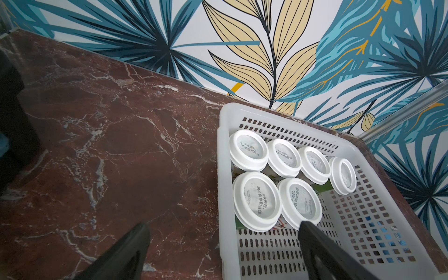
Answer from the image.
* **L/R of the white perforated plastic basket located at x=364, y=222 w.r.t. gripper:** Right
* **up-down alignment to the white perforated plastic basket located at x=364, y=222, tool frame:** Down: 19.0 centimetres
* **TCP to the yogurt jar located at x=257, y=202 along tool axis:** 9.0 centimetres
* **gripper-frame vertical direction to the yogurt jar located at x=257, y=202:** Down
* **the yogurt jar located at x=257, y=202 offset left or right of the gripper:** Right: 4.5 centimetres
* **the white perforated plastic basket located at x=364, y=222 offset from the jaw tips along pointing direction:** 14.5 centimetres
